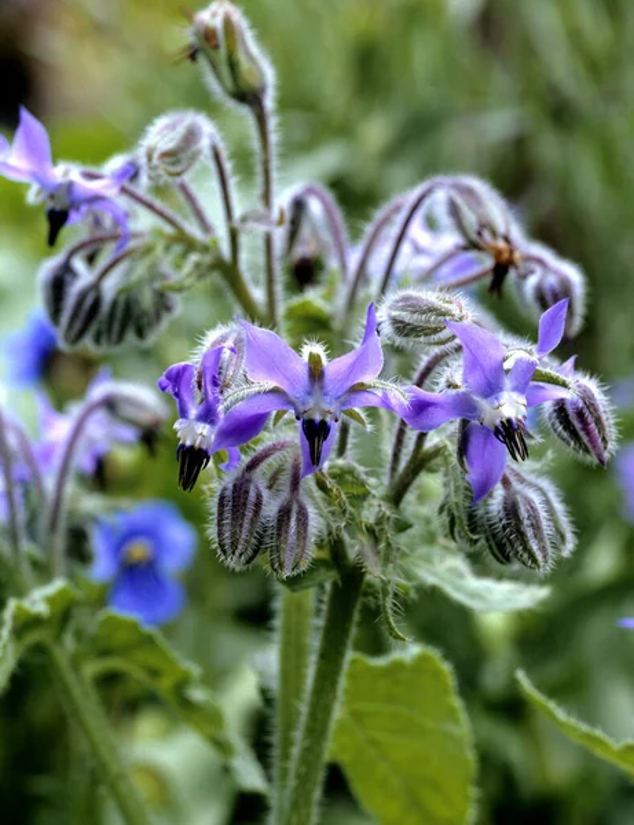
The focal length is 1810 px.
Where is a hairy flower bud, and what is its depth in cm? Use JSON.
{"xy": [524, 523], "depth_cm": 22.3}
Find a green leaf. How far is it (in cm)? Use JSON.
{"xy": [406, 740], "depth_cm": 28.1}
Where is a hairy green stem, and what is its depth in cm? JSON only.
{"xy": [267, 208], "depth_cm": 26.9}
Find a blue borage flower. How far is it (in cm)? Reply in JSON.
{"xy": [491, 399], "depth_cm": 21.0}
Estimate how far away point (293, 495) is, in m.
0.218
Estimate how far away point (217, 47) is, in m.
0.263
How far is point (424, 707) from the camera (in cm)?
27.6
